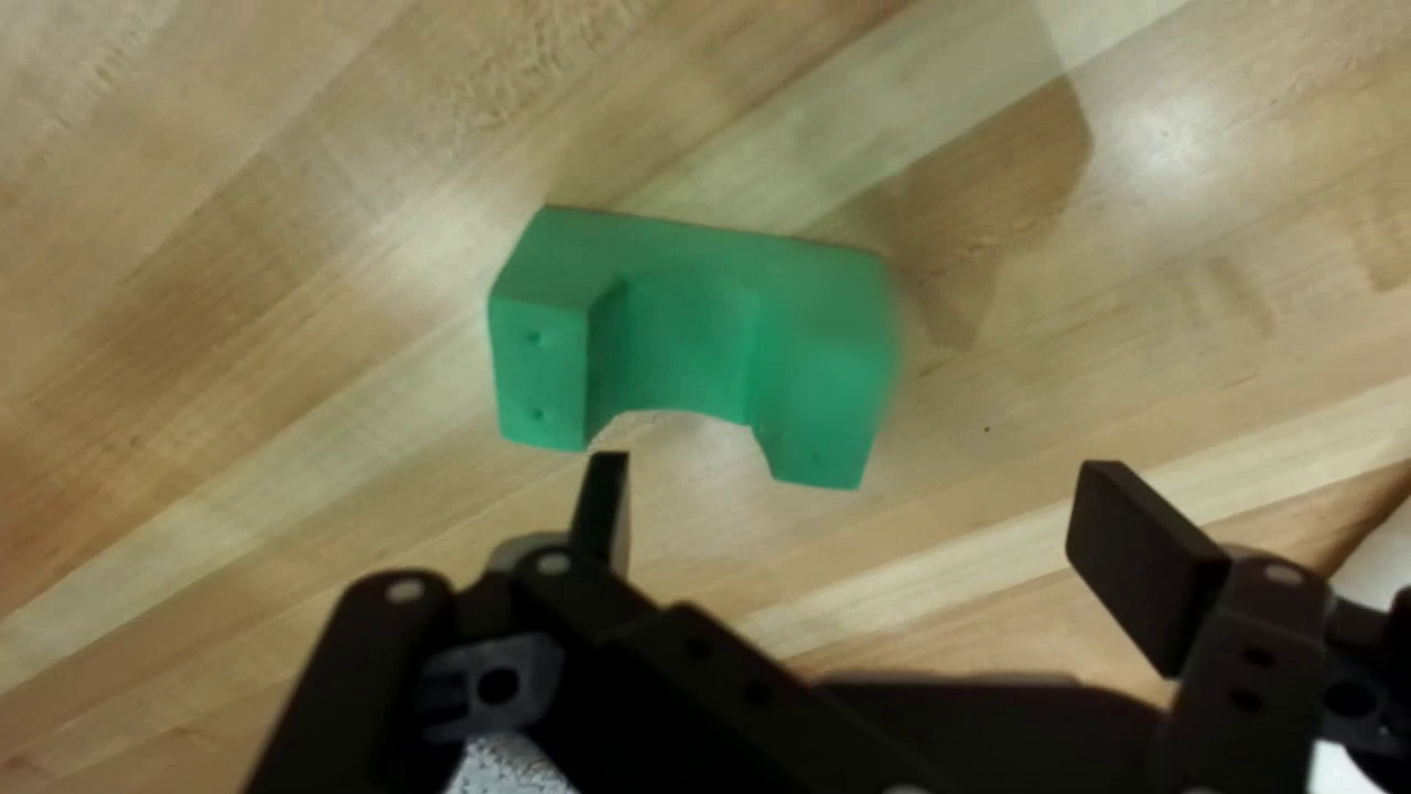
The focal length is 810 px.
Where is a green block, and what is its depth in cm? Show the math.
Pixel: (695, 336)
Opposite edges: (488, 317), (895, 375)
Apparent size = √((895 - 488)² + (375 - 317)²) = 411 px
Real size ≈ 7.6 cm
Distance = focal length · real size / apparent size = 810 · 7.6 / 411 = 15.0 cm
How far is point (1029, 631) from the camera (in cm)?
24.7
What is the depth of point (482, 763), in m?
0.246
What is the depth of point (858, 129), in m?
0.160
